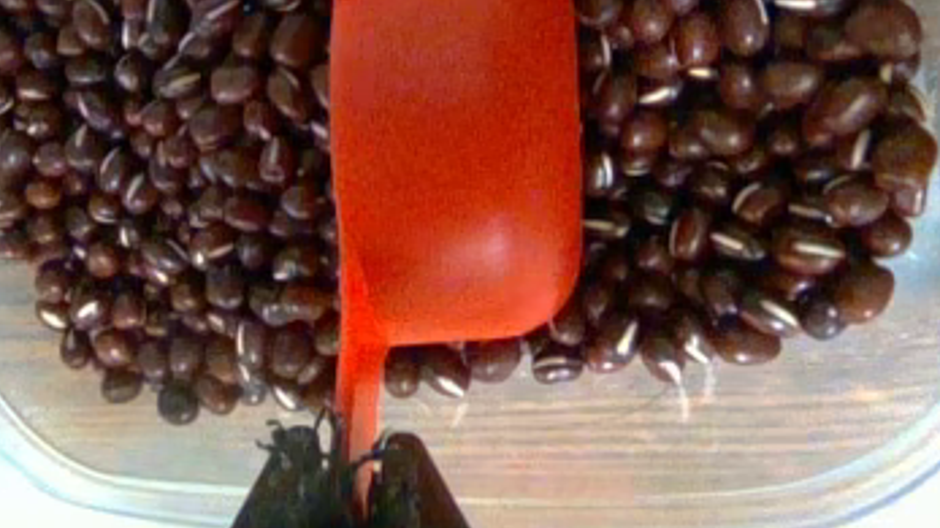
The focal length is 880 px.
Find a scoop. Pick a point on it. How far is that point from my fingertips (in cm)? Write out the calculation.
Where the fingertips would meet: pixel (364, 478), depth ≈ 9.5 cm
Scoop: pixel (456, 44), depth ≈ 10.3 cm
Ahead = object depth − fingertip depth = 10.3 − 9.5 = 0.8 cm
Right of the fingertips ≈ 1.1 cm
Down from the fingertips ≈ -4.8 cm
Straight-line distance = √(ahead² + right² + down²) = √(0.8² + 1.1² + (-4.8)²) = 5.0 cm
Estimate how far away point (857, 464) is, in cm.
14.7
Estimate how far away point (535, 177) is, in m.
0.103
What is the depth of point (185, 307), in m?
0.144
